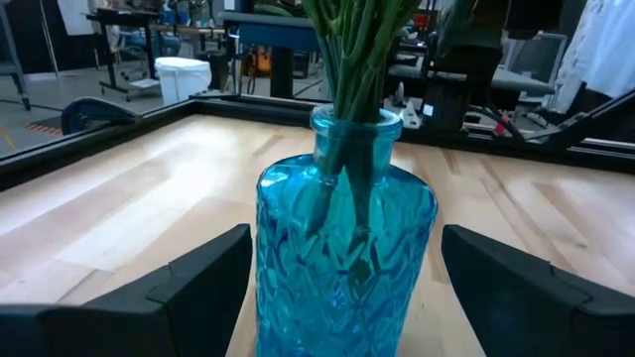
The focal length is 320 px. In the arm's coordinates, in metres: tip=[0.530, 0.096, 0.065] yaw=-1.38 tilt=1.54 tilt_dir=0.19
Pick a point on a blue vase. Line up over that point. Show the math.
Blue vase: at (346, 252)
Going straight down, the gripper lands at: (349, 237)
Gap right in the picture ~ -0.001 m
Gap up in the picture ~ -0.013 m
Picture right, in the arm's axes = (cos(yaw), sin(yaw)) = (cos(-1.38), sin(-1.38)) = (0.190, -0.982)
Picture up, in the arm's axes = (-sin(yaw), cos(yaw)) = (0.982, 0.190)
Move = gap right * picture right + gap up * picture up = -0.001 * (0.190, -0.982) + (-0.013) * (0.982, 0.190) = (-0.013, -0.001) m
Target = tip + move = (0.530, 0.096) + (-0.013, -0.001) = (0.517, 0.095) m
Length of the move = sqrt((-0.013)**2 + (-0.001)**2) = 0.013 m
Lined up already (within 0.02 m)? 0.013 < 0.02, so yes
